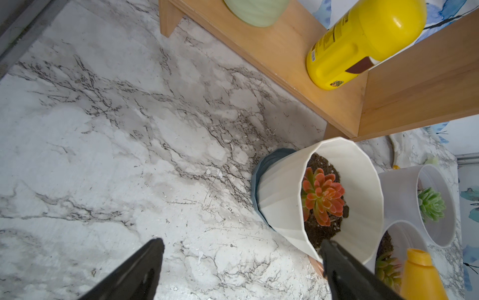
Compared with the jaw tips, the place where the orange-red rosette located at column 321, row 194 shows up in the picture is higher.
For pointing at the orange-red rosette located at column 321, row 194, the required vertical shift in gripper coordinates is down.
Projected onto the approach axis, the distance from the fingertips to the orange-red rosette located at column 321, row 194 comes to 3.8 inches.
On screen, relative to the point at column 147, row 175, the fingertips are lower.
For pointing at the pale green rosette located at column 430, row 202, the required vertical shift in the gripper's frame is down.
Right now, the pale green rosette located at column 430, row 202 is 15.1 inches from the gripper tips.
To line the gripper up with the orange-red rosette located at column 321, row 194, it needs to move 3.8 inches to the right.
